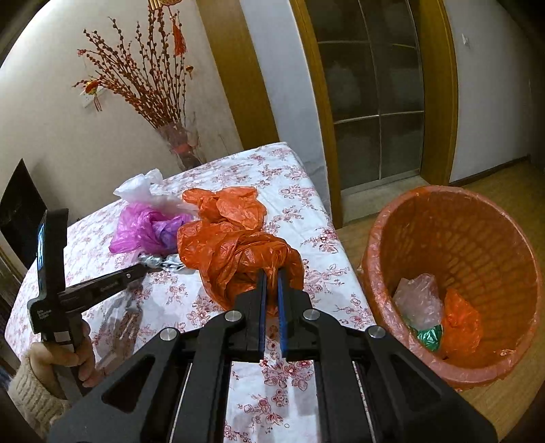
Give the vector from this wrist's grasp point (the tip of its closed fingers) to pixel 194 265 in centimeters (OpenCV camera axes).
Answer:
(-6.4, -0.1, 3.2)

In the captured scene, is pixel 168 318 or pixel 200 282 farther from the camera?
pixel 200 282

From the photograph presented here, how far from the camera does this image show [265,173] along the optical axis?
1.282 ft

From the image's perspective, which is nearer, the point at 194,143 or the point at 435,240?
the point at 435,240

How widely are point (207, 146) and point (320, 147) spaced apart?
20.59 inches

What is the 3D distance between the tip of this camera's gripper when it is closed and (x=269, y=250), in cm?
1.9

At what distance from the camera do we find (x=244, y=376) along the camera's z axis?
13.6cm

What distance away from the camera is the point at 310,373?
12.8cm

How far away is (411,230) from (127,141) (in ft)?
3.606

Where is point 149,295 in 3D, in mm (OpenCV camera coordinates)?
(-156, 94, 222)

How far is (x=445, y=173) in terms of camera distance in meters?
1.128

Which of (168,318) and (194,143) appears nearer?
(168,318)

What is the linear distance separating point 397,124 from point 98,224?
5.637ft

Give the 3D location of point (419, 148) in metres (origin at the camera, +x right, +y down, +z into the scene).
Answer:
(1.182, -0.590, 1.304)

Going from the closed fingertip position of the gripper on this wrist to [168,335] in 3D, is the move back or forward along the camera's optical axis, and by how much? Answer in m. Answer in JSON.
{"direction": "back", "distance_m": 0.068}

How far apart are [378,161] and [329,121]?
72.3 cm

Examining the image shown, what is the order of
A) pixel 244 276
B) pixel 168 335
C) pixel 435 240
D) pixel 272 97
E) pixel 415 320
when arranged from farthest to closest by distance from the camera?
pixel 272 97 → pixel 435 240 → pixel 415 320 → pixel 244 276 → pixel 168 335

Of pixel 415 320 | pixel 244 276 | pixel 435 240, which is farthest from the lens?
pixel 435 240

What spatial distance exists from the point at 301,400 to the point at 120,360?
0.201 meters

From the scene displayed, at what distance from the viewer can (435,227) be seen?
279mm

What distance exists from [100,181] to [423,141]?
2216 mm

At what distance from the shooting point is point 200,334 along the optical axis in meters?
0.064

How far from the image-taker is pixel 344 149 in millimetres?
1273

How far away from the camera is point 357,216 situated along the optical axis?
1319 mm

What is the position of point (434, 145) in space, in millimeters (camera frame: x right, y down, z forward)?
(1209, -565, 1140)

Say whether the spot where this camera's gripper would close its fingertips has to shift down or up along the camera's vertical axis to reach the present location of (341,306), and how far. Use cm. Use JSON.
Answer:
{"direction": "down", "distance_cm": 3.8}

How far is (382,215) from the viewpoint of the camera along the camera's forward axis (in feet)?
0.800
